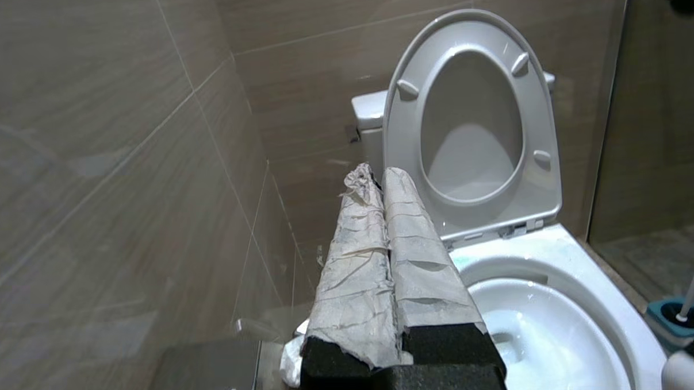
Next: the point at <180, 250> or the point at <636, 134>, which is closer to the camera? Answer: the point at <180, 250>
Between the point at <217, 116> and the point at <301, 108>, which is at greater depth? Answer: the point at <301, 108>
Depth reading at the point at <517, 67> in cm? Answer: 69.7 cm
